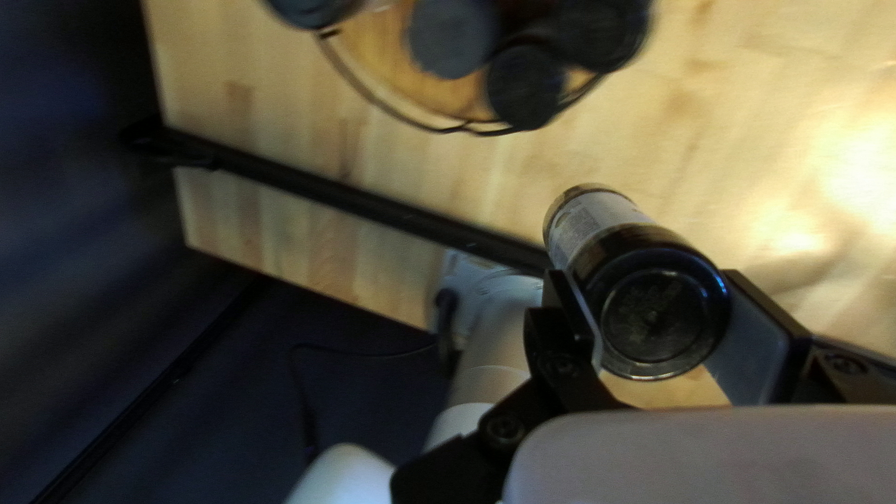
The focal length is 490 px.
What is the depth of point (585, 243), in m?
0.16
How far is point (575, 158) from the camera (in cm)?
39.6
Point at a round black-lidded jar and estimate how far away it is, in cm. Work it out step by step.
Location: (651, 284)
Edge pixels: (584, 300), (695, 249)
Size in pixels = sqrt((695 - 584)**2 + (300 - 249)**2) = 122 px
Physical size ~ 3.5 cm
Distance from the camera = focal length * physical size / size in pixels = 490 * 3.5 / 122 = 14.1 cm
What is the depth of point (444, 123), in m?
0.41
